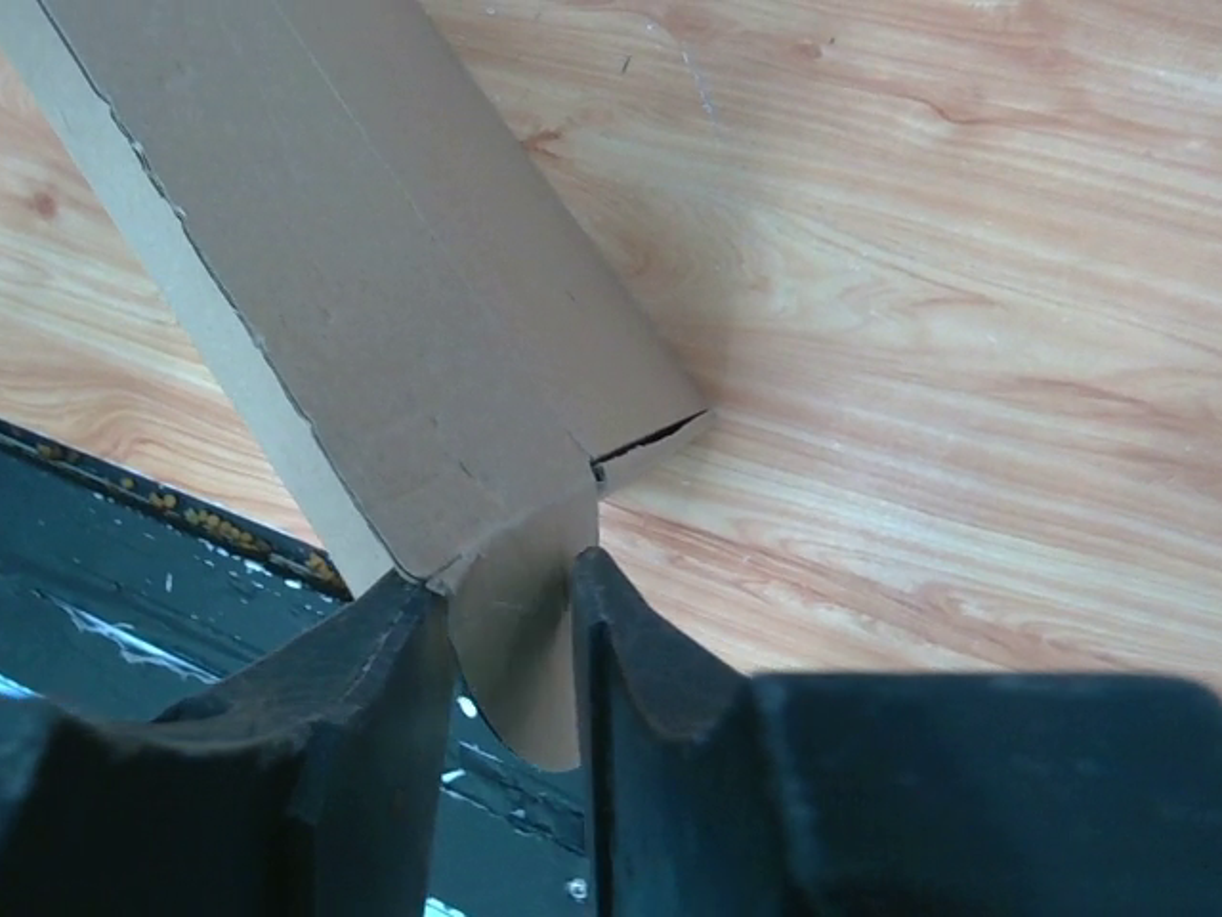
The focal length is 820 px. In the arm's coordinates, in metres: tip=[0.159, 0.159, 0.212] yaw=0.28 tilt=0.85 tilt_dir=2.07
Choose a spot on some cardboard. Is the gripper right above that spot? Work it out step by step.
Cardboard: at (443, 367)
Spot straight below the gripper: (513, 552)
Error right in the image ≈ -0.015 m
Error up in the image ≈ 0.035 m
Image right, in the arm's axes = (cos(yaw), sin(yaw)) = (cos(0.28), sin(0.28)) = (0.961, 0.276)
Image up, in the arm's axes = (-sin(yaw), cos(yaw)) = (-0.276, 0.961)
Move = error right · image right + error up · image up = -0.015 · (0.961, 0.276) + 0.035 · (-0.276, 0.961) = (-0.024, 0.029) m
New position = tip + move = (0.159, 0.159) + (-0.024, 0.029) = (0.135, 0.188) m
Distance to move = √((-0.024)² + 0.029²) = 0.038 m
Lined up (within 0.02 m)? 0.038 ≥ 0.02, so no
